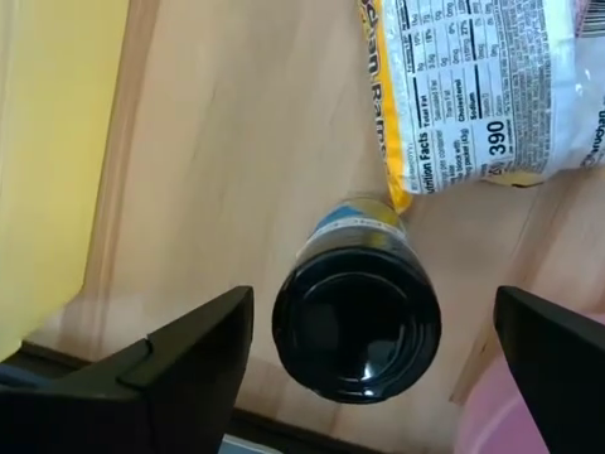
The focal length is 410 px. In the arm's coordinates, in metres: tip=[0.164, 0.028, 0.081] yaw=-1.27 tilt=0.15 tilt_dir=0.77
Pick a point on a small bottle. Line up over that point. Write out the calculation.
Small bottle: at (357, 309)
Spot straight below the gripper: (377, 302)
Offset right in the image ~ -0.005 m
Offset up in the image ~ 0.003 m
Image right, in the arm's axes = (cos(yaw), sin(yaw)) = (cos(-1.27), sin(-1.27)) = (0.296, -0.955)
Image up, in the arm's axes = (-sin(yaw), cos(yaw)) = (0.955, 0.296)
Move = offset right * image right + offset up * image up = -0.005 * (0.296, -0.955) + 0.003 * (0.955, 0.296) = (0.001, 0.006) m
New position = tip + move = (0.164, 0.028) + (0.001, 0.006) = (0.165, 0.034) m
Distance to move = sqrt(0.001**2 + 0.006**2) = 0.006 m
Lined up already (within 0.02 m)? 0.006 < 0.02, so yes
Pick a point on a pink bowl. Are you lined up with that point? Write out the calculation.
Pink bowl: at (497, 418)
Spot straight below the gripper: (377, 302)
Offset right in the image ~ 0.043 m
Offset up in the image ~ -0.052 m
Image right, in the arm's axes = (cos(yaw), sin(yaw)) = (cos(-1.27), sin(-1.27)) = (0.296, -0.955)
Image up, in the arm's axes = (-sin(yaw), cos(yaw)) = (0.955, 0.296)
Move = offset right * image right + offset up * image up = 0.043 * (0.296, -0.955) + (-0.052) * (0.955, 0.296) = (-0.037, -0.056) m
New position = tip + move = (0.164, 0.028) + (-0.037, -0.056) = (0.127, -0.028) m
Distance to move = sqrt((-0.037)**2 + (-0.056)**2) = 0.067 m
Lined up (within 0.02 m)? 0.067 >= 0.02, so no
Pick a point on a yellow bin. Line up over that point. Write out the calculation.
Yellow bin: at (27, 52)
Spot straight below the gripper: (377, 302)
Offset right in the image ~ -0.121 m
Offset up in the image ~ 0.072 m
Image right, in the arm's axes = (cos(yaw), sin(yaw)) = (cos(-1.27), sin(-1.27)) = (0.296, -0.955)
Image up, in the arm's axes = (-sin(yaw), cos(yaw)) = (0.955, 0.296)
Move = offset right * image right + offset up * image up = -0.121 * (0.296, -0.955) + 0.072 * (0.955, 0.296) = (0.033, 0.137) m
New position = tip + move = (0.164, 0.028) + (0.033, 0.137) = (0.197, 0.165) m
Distance to move = sqrt(0.033**2 + 0.137**2) = 0.141 m
Lined up already (within 0.02 m)? 0.141 >= 0.02, so no
